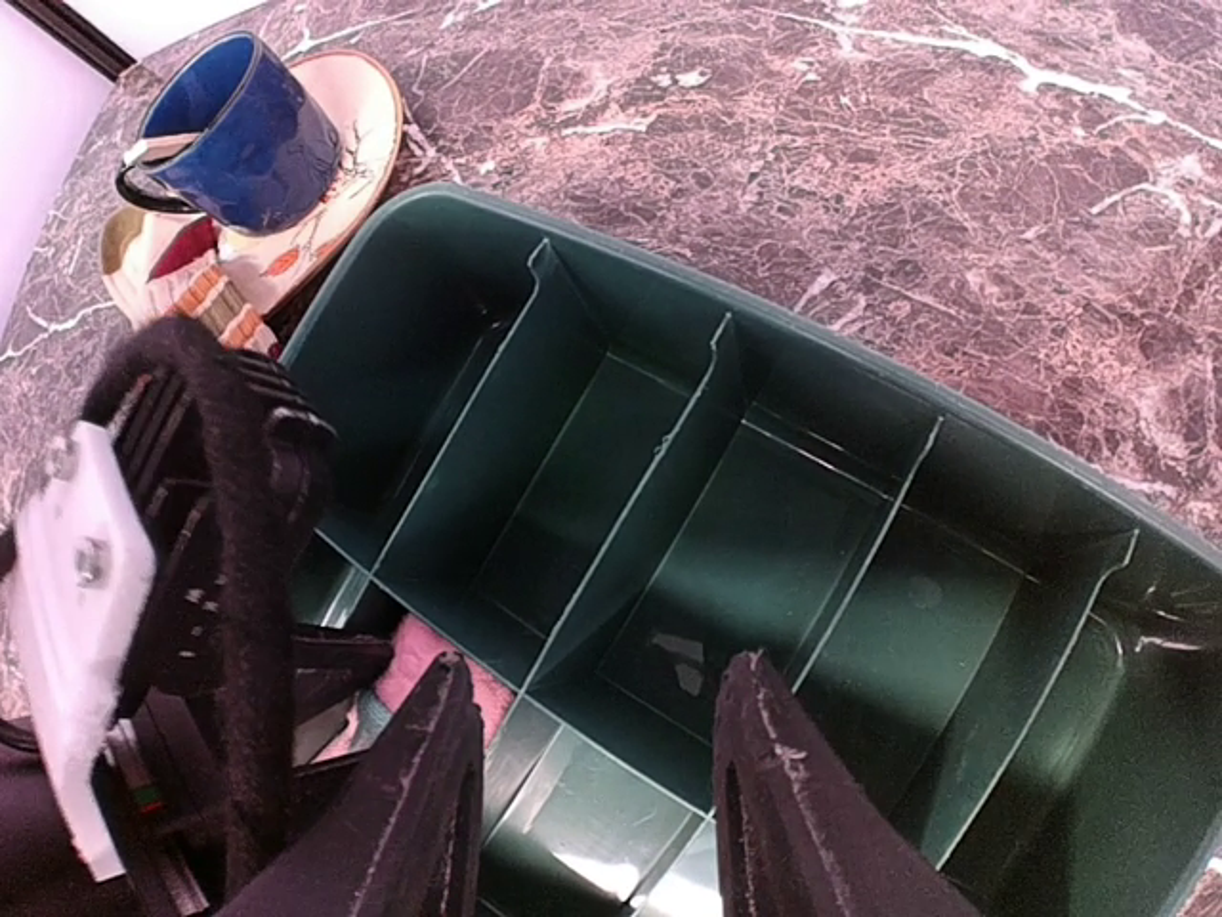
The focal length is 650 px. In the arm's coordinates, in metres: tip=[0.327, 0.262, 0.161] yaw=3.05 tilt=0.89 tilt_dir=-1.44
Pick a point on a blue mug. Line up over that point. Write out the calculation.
Blue mug: at (260, 163)
Going straight down, the gripper lands at: (712, 653)
Error right in the picture ≈ -0.197 m
Error up in the picture ≈ 0.219 m
Picture right, in the arm's axes = (cos(yaw), sin(yaw)) = (cos(3.05), sin(3.05)) = (-0.996, 0.091)
Picture up, in the arm's axes = (-sin(yaw), cos(yaw)) = (-0.091, -0.996)
Move = error right · picture right + error up · picture up = -0.197 · (-0.996, 0.091) + 0.219 · (-0.091, -0.996) = (0.176, -0.236) m
New position = tip + move = (0.327, 0.262) + (0.176, -0.236) = (0.503, 0.026) m
Distance to move = √(0.176² + (-0.236)²) = 0.294 m
Already lined up (within 0.02 m)? 0.294 ≥ 0.02, so no
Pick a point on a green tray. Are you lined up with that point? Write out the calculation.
Green tray: at (770, 520)
Going straight down, the gripper lands at: (712, 653)
Error right in the picture ≈ 0.021 m
Error up in the picture ≈ 0.046 m
Picture right, in the arm's axes = (cos(yaw), sin(yaw)) = (cos(3.05), sin(3.05)) = (-0.996, 0.091)
Picture up, in the arm's axes = (-sin(yaw), cos(yaw)) = (-0.091, -0.996)
Move = error right · picture right + error up · picture up = 0.021 · (-0.996, 0.091) + 0.046 · (-0.091, -0.996) = (-0.025, -0.044) m
New position = tip + move = (0.327, 0.262) + (-0.025, -0.044) = (0.302, 0.218) m
Distance to move = √((-0.025)² + (-0.044)²) = 0.051 m
Lined up (within 0.02 m)? 0.051 ≥ 0.02, so no
